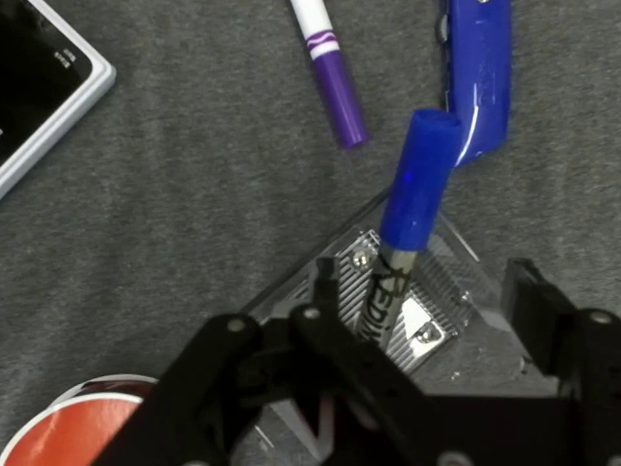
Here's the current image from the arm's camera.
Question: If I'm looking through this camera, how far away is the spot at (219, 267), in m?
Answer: 0.240

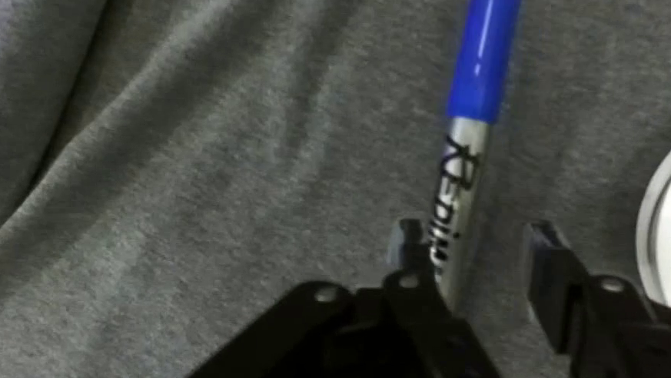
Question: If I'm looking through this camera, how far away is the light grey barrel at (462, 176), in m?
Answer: 0.190

